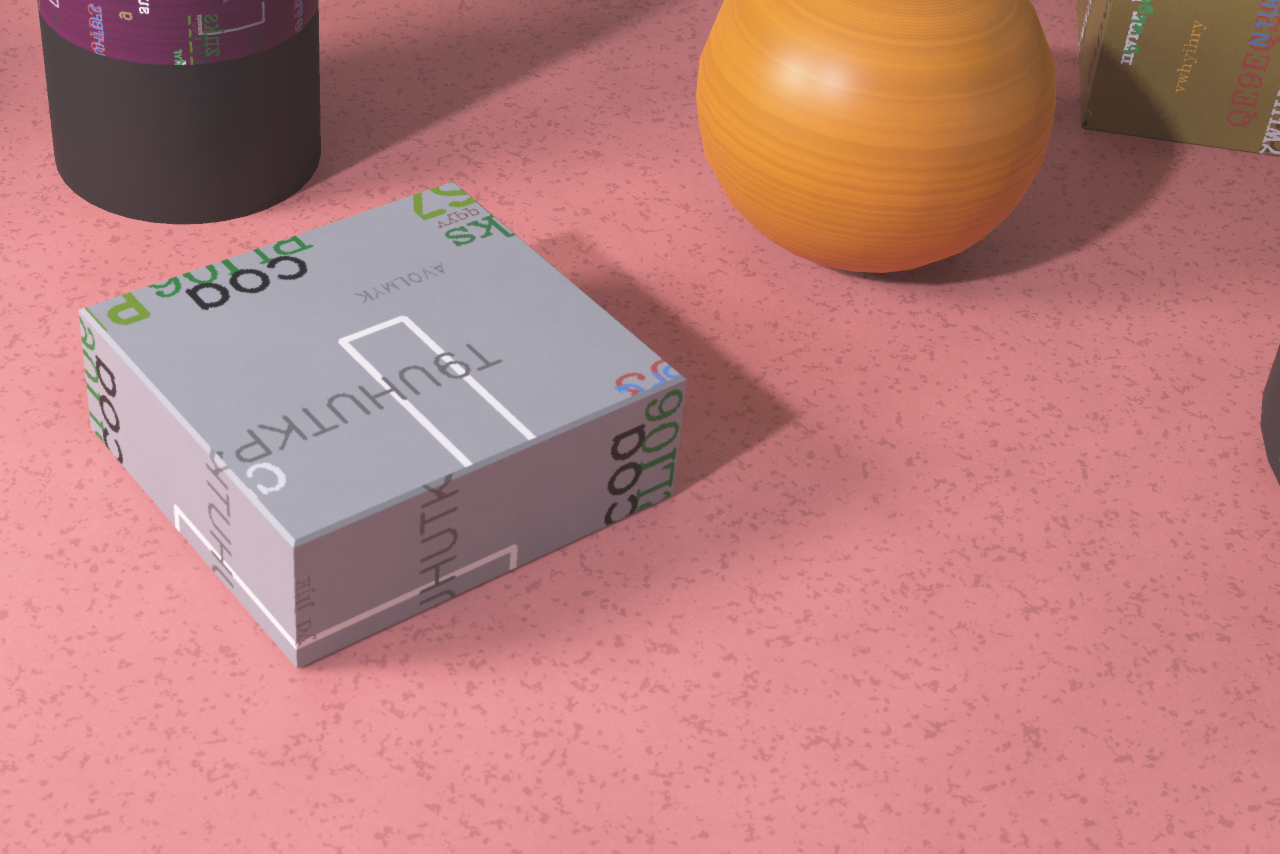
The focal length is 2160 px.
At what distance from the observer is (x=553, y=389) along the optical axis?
0.391m

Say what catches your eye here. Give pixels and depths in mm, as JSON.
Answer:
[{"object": "box", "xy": [379, 414], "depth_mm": 382}]

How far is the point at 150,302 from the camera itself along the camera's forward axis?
401 millimetres

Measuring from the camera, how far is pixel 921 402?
1.462 ft

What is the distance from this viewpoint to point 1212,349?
0.468 metres

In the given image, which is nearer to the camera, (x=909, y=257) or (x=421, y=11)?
(x=909, y=257)

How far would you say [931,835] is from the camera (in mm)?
357

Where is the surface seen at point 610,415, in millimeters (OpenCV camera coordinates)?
(-5, -2, 389)

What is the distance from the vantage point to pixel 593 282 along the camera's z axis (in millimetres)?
469

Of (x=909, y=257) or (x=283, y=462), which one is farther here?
(x=909, y=257)

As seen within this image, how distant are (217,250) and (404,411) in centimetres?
10.4

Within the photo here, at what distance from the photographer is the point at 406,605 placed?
0.383m

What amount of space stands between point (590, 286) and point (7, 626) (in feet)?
0.492

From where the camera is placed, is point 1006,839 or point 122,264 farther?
point 122,264

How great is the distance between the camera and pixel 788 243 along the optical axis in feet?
1.512

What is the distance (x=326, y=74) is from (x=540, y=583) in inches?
7.22

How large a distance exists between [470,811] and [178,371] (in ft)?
0.319

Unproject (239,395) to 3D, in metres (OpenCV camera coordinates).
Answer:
(-0.071, -0.006, 0.383)
